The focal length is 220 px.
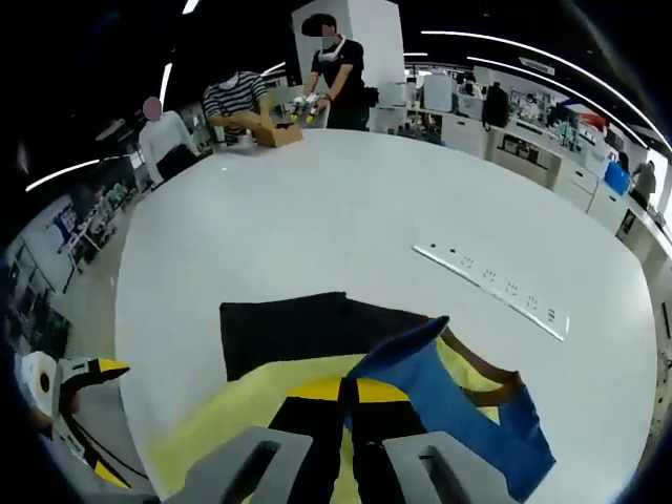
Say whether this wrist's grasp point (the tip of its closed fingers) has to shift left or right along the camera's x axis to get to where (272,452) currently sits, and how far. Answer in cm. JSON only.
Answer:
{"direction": "left", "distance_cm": 3.5}

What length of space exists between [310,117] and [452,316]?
51.34 inches

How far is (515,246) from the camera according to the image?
12.68 inches

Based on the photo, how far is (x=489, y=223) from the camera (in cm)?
36.9

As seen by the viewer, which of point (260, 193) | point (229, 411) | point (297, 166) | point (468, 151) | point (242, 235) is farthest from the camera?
point (468, 151)

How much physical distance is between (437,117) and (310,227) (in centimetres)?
218.5

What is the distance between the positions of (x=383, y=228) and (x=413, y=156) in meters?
0.41

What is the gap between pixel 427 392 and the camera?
16.8 cm

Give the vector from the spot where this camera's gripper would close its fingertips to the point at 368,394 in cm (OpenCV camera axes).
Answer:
(-0.1, -0.2, -4.1)

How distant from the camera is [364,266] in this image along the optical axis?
0.33 metres

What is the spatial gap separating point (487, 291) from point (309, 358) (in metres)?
0.26

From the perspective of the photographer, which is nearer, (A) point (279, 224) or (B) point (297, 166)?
(A) point (279, 224)

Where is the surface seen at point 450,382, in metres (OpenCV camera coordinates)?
(0.110, 0.114, 0.191)

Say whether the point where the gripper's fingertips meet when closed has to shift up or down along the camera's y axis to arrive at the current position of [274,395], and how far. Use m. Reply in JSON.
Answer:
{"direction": "down", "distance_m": 0.075}

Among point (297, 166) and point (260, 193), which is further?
point (297, 166)

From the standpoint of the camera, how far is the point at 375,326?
260 millimetres

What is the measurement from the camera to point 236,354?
0.24 metres

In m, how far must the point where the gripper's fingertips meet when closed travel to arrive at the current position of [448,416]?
0.12

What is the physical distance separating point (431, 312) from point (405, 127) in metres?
2.69

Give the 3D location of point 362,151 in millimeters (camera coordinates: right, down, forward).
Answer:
(63, -414, 682)

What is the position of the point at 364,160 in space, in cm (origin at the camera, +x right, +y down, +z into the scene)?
(6.3, -34.6, 62.1)

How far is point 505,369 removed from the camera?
19.5 centimetres

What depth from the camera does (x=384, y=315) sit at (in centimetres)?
26.9

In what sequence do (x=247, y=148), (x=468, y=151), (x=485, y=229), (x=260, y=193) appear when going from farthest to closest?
(x=468, y=151), (x=247, y=148), (x=260, y=193), (x=485, y=229)

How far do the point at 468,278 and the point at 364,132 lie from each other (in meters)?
0.90

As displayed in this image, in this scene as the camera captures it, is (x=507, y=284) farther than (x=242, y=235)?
No

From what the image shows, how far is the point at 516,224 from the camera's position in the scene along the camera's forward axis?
36.2cm
